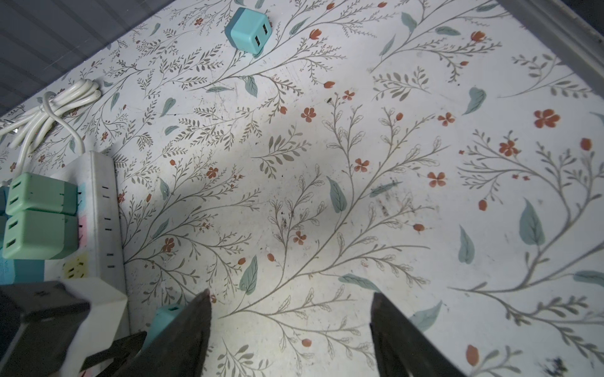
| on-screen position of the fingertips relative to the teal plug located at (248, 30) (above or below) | below |
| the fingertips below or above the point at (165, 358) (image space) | above |
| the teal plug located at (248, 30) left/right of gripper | left |
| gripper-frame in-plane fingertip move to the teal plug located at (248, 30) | left: 5 cm; up: 13 cm |
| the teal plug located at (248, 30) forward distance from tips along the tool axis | 25 cm |
